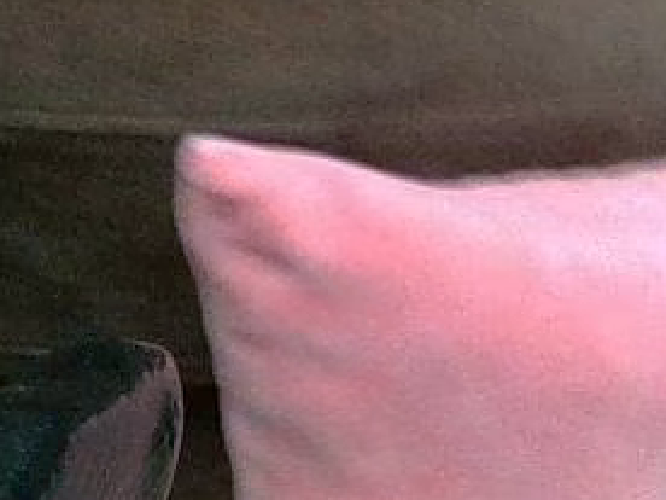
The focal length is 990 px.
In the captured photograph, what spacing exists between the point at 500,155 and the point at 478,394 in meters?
0.103

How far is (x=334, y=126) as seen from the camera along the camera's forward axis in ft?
1.133

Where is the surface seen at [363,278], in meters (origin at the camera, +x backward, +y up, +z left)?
(-0.289, -0.009, -0.009)

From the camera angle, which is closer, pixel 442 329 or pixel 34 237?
pixel 442 329

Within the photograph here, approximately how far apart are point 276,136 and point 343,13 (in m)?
0.049

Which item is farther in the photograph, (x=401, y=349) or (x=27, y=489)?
(x=401, y=349)

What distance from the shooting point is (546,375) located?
0.981 feet

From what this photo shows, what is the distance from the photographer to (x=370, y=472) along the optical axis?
312 mm

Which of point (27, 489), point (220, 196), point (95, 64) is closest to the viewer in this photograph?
point (27, 489)

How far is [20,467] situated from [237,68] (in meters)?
0.278

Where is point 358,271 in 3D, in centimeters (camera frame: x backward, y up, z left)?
(-28.9, -0.7, -0.8)

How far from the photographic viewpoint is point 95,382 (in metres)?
0.086

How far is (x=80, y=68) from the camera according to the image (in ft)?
1.092

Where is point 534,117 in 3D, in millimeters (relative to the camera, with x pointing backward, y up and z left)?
(-361, 49, -75)

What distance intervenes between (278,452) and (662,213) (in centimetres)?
15.1

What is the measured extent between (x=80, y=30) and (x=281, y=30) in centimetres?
6.6

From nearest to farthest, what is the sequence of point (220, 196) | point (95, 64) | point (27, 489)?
point (27, 489) < point (220, 196) < point (95, 64)

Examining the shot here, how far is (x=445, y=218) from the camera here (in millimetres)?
297

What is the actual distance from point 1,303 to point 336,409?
16.8 cm

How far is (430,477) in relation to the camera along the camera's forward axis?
310 millimetres

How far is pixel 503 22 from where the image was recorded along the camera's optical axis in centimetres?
35.3

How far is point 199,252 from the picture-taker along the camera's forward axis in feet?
0.971
